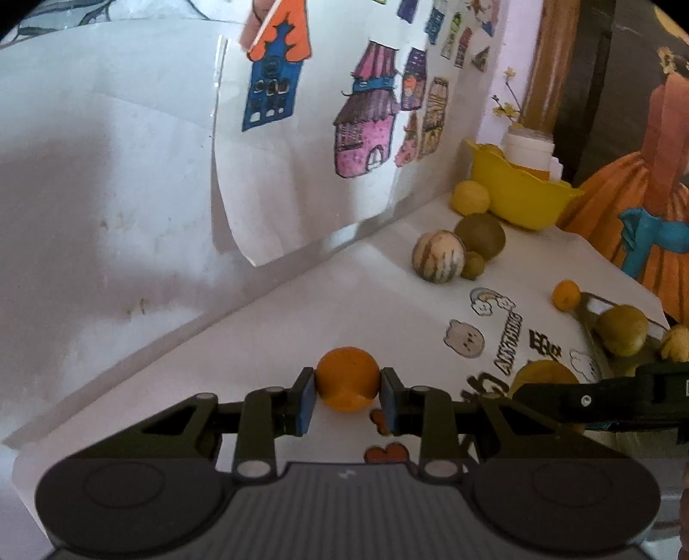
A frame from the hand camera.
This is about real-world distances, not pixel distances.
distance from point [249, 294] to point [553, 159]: 0.57m
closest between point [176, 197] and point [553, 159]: point [176, 197]
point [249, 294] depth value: 0.22m
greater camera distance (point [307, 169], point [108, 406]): point [307, 169]
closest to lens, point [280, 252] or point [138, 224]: point [138, 224]
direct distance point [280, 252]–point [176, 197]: 0.07m
